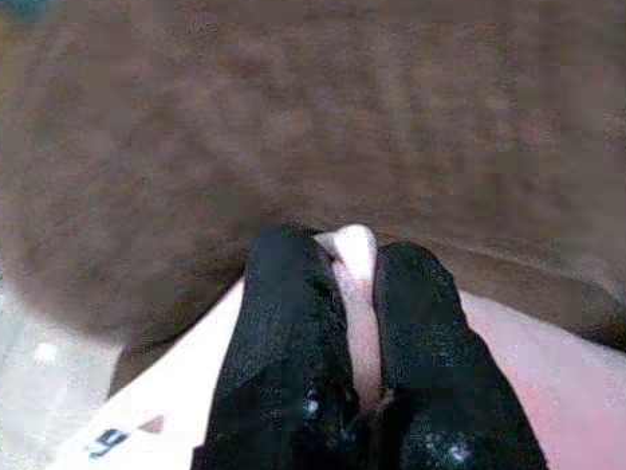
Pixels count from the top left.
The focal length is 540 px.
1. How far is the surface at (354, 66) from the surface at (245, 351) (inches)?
Approx. 14.6 inches.
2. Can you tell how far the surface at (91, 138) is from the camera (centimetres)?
Approx. 49.7 centimetres.
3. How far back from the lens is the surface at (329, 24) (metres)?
Approx. 0.395 metres.
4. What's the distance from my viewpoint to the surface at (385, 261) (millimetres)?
Approx. 84 millimetres.
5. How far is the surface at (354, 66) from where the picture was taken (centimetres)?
Approx. 40.5 centimetres.
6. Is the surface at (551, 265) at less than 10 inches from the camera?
No.
